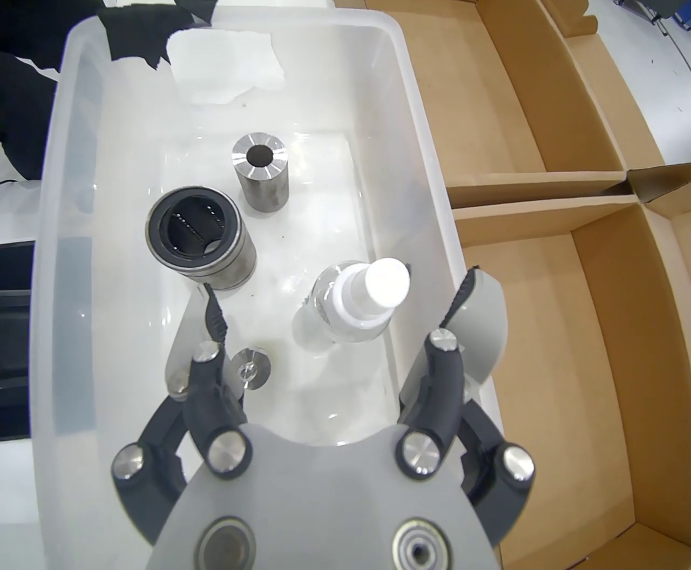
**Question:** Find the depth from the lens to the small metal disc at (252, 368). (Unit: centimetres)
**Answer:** 15.5

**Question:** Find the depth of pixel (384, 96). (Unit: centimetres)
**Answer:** 17.3

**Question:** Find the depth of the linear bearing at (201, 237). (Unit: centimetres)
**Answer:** 18.8

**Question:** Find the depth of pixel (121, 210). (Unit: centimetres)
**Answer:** 17.3

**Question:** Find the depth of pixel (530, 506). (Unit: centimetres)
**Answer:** 19.5

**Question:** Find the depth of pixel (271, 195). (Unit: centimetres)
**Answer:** 19.5

